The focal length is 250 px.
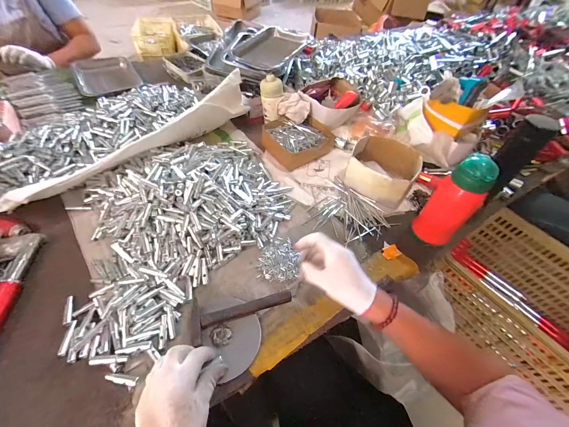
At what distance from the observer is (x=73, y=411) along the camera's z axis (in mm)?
346

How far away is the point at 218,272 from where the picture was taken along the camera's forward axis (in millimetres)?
498

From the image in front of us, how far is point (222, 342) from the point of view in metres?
0.401

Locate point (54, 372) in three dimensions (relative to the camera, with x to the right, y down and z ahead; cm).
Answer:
(-35.0, 24.1, 37.4)

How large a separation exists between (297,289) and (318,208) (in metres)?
0.223

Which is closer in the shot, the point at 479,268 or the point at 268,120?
the point at 268,120

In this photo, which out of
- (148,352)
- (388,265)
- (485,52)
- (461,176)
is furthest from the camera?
(485,52)

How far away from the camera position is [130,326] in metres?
0.404

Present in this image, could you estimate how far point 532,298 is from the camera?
42.23 inches

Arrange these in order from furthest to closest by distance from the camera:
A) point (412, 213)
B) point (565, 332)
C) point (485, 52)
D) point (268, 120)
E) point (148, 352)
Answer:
point (485, 52) → point (565, 332) → point (268, 120) → point (412, 213) → point (148, 352)

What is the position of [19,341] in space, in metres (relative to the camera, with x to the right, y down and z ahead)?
(-0.423, 0.204, 0.393)

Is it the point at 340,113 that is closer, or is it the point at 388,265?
the point at 388,265

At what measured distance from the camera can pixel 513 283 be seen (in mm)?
1112

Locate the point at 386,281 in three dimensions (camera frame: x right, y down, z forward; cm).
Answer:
(20.3, 13.4, 48.8)

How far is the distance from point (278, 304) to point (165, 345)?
0.634ft

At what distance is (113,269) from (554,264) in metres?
1.478

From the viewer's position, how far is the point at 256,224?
1.756 ft

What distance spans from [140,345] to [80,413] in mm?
105

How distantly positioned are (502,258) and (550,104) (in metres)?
0.766

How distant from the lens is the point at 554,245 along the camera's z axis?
3.120 feet

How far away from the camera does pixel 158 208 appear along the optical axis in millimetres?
508

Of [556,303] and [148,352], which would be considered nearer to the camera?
[148,352]

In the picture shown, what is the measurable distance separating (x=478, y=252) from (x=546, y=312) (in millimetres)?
321
